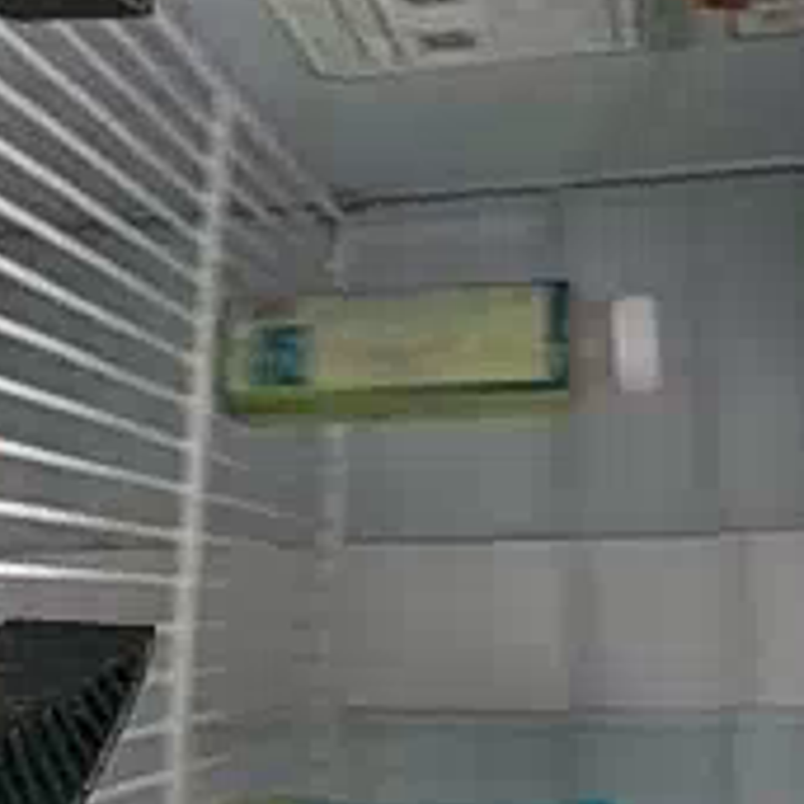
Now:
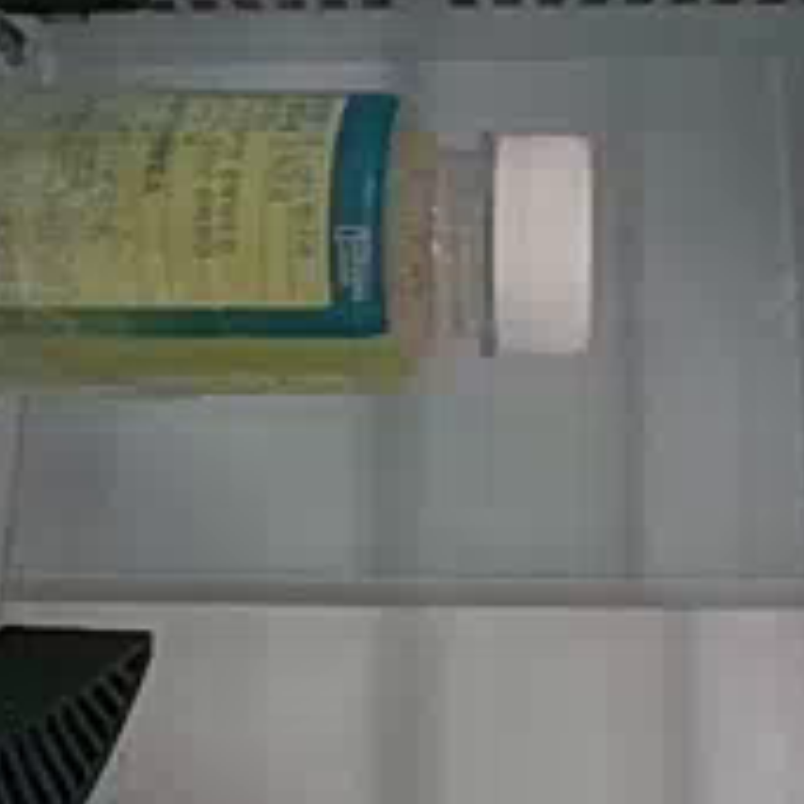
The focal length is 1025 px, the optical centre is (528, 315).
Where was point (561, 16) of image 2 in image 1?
[648, 189]
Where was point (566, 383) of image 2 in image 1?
[661, 406]
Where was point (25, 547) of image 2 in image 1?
[357, 515]
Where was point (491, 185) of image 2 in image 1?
[611, 322]
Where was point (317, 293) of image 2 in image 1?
[536, 373]
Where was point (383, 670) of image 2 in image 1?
[563, 575]
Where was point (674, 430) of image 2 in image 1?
[728, 431]
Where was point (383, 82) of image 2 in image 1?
[540, 230]
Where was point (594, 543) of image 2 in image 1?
[683, 500]
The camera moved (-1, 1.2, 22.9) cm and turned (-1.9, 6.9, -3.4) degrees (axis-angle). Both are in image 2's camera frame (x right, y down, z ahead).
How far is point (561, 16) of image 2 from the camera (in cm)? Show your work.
Match in image 1: (648, 189)
Lens distortion: small
With the camera's turn undone = (648, 189) rotated by (1.9, -6.9, 3.4) degrees = (533, 159)
Parallax in y = 159 − 16 = 143 px
Pixels from centre = 159 − 315 = -156 px
Depth = (focal length × move down − pixels from centre × move ahead) ÷ parallax = (1025 × 1.2 − (-156) × 22.9) ÷ 143 = (1230 − (-3572.4)) ÷ 143 = 4802.4 ÷ 143 = 33.6 cm
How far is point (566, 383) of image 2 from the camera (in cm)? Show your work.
Match in image 1: (661, 406)
Lens distortion: small
With the camera's turn undone = (661, 406) rotated by (1.9, -6.9, 3.4) degrees = (532, 375)
Parallax in x = 532 − 566 = -34 px
Pixels from centre = 532 − 528 = 4 px
Depth = (focal length × move right − pixels from centre × move ahead) ÷ parallax = (1025 × (-1) − 4 × 22.9) ÷ (-34) = (-1025 − 91.6) ÷ (-34) = -1116.6 ÷ (-34) = 32.8 cm
